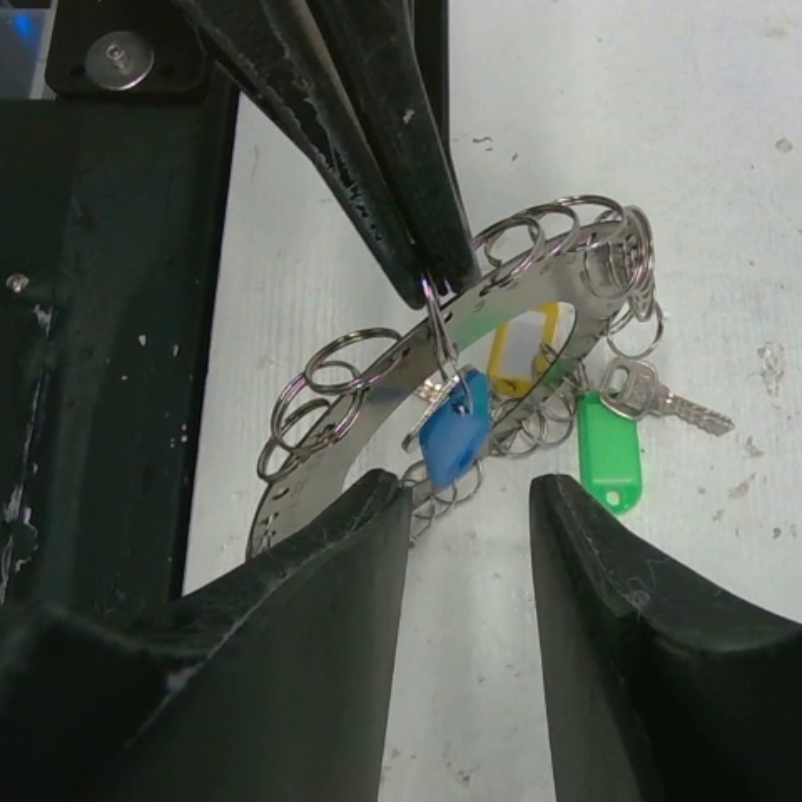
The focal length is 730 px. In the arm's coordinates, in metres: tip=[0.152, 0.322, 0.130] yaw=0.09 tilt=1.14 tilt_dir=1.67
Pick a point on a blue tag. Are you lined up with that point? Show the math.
Blue tag: pixel (453, 435)
Going straight down, the gripper lands at: (476, 538)
Gap right in the picture: about -0.003 m
Gap up in the picture: about 0.012 m
Picture right, in the arm's axes = (cos(yaw), sin(yaw)) = (cos(0.09), sin(0.09)) = (0.996, 0.090)
Picture up, in the arm's axes = (-sin(yaw), cos(yaw)) = (-0.090, 0.996)
Move = gap right * picture right + gap up * picture up = -0.003 * (0.996, 0.090) + 0.012 * (-0.090, 0.996) = (-0.004, 0.012) m
New position = tip + move = (0.152, 0.322) + (-0.004, 0.012) = (0.148, 0.334) m
Distance to move = sqrt((-0.004)^2 + 0.012^2) = 0.013 m
Lined up (within 0.02 m)? 0.013 < 0.02, so yes
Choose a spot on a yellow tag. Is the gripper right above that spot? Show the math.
Yellow tag: pixel (518, 363)
Going straight down, the gripper lands at: (476, 538)
Gap right in the picture: about 0.016 m
Gap up in the picture: about 0.064 m
Picture right, in the arm's axes = (cos(yaw), sin(yaw)) = (cos(0.09), sin(0.09)) = (0.996, 0.090)
Picture up, in the arm's axes = (-sin(yaw), cos(yaw)) = (-0.090, 0.996)
Move = gap right * picture right + gap up * picture up = 0.016 * (0.996, 0.090) + 0.064 * (-0.090, 0.996) = (0.010, 0.065) m
New position = tip + move = (0.152, 0.322) + (0.010, 0.065) = (0.162, 0.387) m
Distance to move = sqrt(0.010^2 + 0.065^2) = 0.066 m
Lined up (within 0.02 m)? 0.066 >= 0.02, so no
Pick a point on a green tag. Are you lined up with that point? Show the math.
Green tag: pixel (612, 472)
Going straight down, the gripper lands at: (476, 538)
Gap right in the picture: about 0.051 m
Gap up in the picture: about 0.024 m
Picture right, in the arm's axes = (cos(yaw), sin(yaw)) = (cos(0.09), sin(0.09)) = (0.996, 0.090)
Picture up, in the arm's axes = (-sin(yaw), cos(yaw)) = (-0.090, 0.996)
Move = gap right * picture right + gap up * picture up = 0.051 * (0.996, 0.090) + 0.024 * (-0.090, 0.996) = (0.049, 0.028) m
New position = tip + move = (0.152, 0.322) + (0.049, 0.028) = (0.201, 0.350) m
Distance to move = sqrt(0.049^2 + 0.028^2) = 0.056 m
Lined up (within 0.02 m)? 0.056 >= 0.02, so no
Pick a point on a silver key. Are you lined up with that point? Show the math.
Silver key: pixel (635, 396)
Going straight down, the gripper lands at: (476, 538)
Gap right in the picture: about 0.062 m
Gap up in the picture: about 0.055 m
Picture right, in the arm's axes = (cos(yaw), sin(yaw)) = (cos(0.09), sin(0.09)) = (0.996, 0.090)
Picture up, in the arm's axes = (-sin(yaw), cos(yaw)) = (-0.090, 0.996)
Move = gap right * picture right + gap up * picture up = 0.062 * (0.996, 0.090) + 0.055 * (-0.090, 0.996) = (0.057, 0.060) m
New position = tip + move = (0.152, 0.322) + (0.057, 0.060) = (0.209, 0.382) m
Distance to move = sqrt(0.057^2 + 0.060^2) = 0.083 m
Lined up (within 0.02 m)? 0.083 >= 0.02, so no
